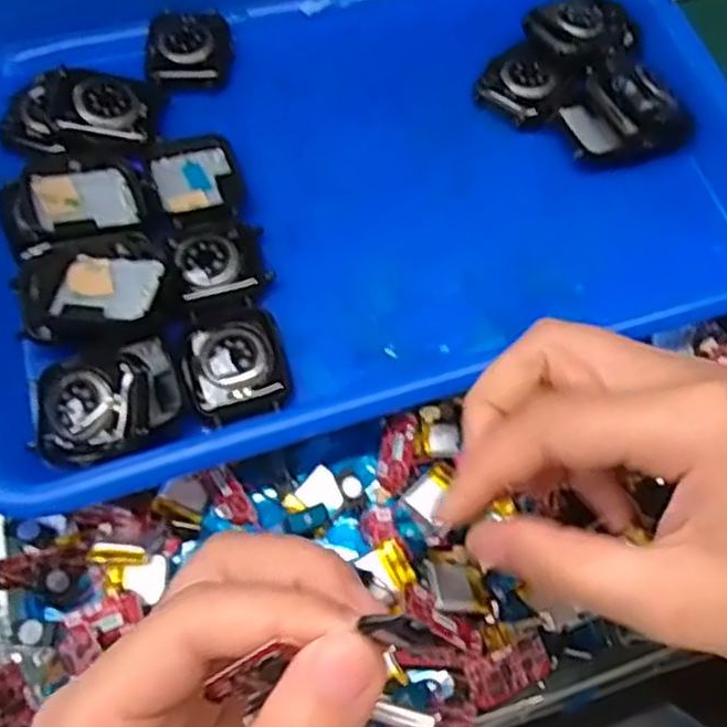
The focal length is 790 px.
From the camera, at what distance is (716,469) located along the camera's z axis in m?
0.184

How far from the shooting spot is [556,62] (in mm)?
348

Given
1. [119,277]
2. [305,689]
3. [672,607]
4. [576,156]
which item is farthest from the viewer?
[576,156]

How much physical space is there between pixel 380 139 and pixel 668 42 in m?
0.142

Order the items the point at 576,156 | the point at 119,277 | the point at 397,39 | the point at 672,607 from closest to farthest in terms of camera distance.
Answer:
the point at 672,607 → the point at 119,277 → the point at 576,156 → the point at 397,39

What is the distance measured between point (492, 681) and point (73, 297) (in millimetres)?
197

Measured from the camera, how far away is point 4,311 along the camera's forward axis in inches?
11.94

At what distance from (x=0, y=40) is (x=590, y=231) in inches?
10.51

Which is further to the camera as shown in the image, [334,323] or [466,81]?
[466,81]

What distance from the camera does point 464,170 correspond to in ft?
1.100

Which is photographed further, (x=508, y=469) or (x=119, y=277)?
(x=119, y=277)

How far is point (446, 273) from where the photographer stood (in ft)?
1.045

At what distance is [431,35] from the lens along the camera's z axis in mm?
371

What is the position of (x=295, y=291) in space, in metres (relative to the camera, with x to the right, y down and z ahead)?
(-0.026, -0.029, 0.314)

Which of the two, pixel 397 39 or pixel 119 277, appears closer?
pixel 119 277

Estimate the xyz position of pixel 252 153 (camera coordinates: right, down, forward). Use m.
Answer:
(-0.046, -0.089, 0.340)

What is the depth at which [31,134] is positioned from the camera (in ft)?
1.111

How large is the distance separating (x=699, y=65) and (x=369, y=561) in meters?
0.259

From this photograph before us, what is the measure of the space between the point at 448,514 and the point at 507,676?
0.260 feet

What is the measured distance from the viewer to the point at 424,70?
35.8 cm

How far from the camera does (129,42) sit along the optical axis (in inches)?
15.13

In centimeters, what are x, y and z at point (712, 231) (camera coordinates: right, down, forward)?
(14.9, -5.7, 32.7)

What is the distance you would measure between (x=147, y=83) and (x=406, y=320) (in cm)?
15.9
